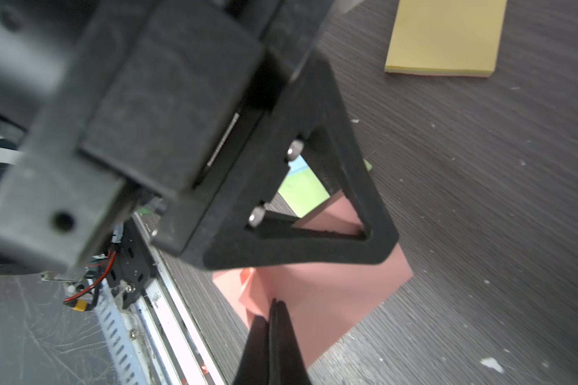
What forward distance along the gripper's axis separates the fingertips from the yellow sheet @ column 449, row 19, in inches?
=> 6.4 inches forward.
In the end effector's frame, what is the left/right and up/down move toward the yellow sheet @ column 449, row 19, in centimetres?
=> Move the gripper 14.1 centimetres right and 11.5 centimetres up.
